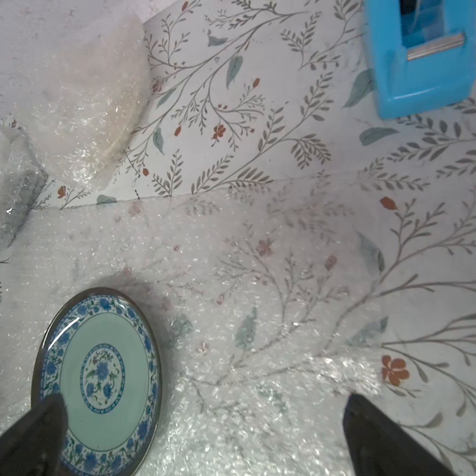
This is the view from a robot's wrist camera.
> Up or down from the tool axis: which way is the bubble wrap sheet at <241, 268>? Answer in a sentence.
In the tool frame, the vertical direction toward the bubble wrap sheet at <241, 268> is down.
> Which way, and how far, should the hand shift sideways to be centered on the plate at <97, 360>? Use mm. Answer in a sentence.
To line the gripper up with the plate at <97, 360>, it needs to move 106 millimetres left.
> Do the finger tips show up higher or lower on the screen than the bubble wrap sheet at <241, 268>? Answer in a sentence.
In the camera image, the finger tips appear lower than the bubble wrap sheet at <241, 268>.
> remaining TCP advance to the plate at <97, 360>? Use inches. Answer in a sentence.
The approach depth from the fingertips to the plate at <97, 360> is about 5.4 inches.
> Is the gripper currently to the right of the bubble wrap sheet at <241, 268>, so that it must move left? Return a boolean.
false
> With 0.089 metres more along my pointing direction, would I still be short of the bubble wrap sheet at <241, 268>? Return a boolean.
true
